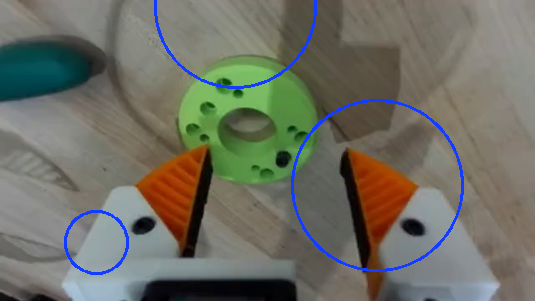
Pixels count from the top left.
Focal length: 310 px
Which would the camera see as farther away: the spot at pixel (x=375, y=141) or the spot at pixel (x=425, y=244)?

the spot at pixel (x=375, y=141)

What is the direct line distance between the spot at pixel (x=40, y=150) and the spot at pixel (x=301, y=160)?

approx. 8.0 in

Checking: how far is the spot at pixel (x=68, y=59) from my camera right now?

approx. 6.6 in

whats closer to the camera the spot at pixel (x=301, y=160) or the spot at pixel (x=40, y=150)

the spot at pixel (x=301, y=160)

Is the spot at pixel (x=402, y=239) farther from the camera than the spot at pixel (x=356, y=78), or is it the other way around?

the spot at pixel (x=356, y=78)

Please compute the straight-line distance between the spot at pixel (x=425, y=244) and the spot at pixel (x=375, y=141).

approx. 4.5 in

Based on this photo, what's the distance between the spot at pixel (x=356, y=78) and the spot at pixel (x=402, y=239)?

approx. 4.3 in

